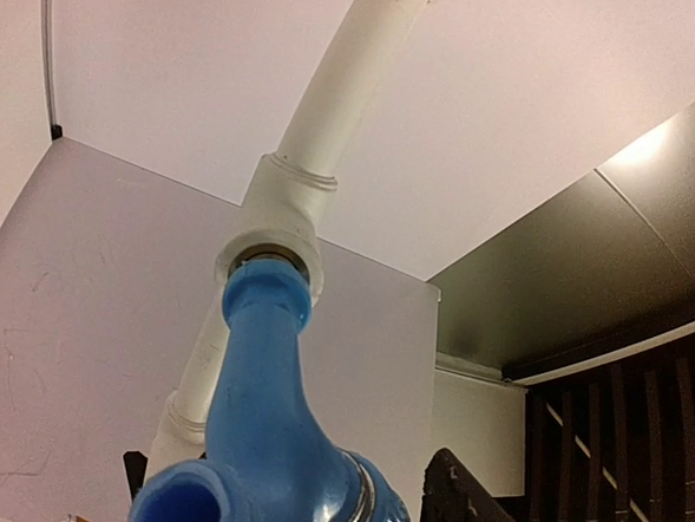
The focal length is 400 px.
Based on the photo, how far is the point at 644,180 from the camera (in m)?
0.668

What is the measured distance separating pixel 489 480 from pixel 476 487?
182.0 cm

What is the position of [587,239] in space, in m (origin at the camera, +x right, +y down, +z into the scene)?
(0.586, -0.053, 0.866)

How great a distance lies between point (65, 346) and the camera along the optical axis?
554 mm

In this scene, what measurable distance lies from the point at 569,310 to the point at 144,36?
133.8cm

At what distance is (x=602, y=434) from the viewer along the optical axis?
1444 mm

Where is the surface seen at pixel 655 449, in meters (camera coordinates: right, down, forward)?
(1.266, 0.761, 1.186)

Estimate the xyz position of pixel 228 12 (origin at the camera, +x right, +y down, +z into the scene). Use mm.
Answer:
(-157, -334, 453)

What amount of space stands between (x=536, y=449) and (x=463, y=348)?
0.731 meters

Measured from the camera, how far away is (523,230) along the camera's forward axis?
880mm

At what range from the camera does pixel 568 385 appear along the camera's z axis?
1676mm

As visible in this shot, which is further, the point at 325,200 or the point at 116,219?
the point at 116,219

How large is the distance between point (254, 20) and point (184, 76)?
0.524 ft

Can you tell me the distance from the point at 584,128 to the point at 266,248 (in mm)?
628

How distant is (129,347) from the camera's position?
0.615 metres

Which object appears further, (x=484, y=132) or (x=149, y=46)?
(x=484, y=132)

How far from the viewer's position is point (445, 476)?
0.082 metres

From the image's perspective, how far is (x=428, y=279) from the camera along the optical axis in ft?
3.363

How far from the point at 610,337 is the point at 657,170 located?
934mm

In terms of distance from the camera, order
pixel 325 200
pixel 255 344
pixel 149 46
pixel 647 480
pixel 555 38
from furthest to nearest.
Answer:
pixel 647 480 > pixel 149 46 > pixel 555 38 > pixel 325 200 > pixel 255 344

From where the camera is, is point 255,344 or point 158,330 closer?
point 255,344

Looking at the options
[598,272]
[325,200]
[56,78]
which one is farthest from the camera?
[598,272]

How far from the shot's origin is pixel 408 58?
50.4cm
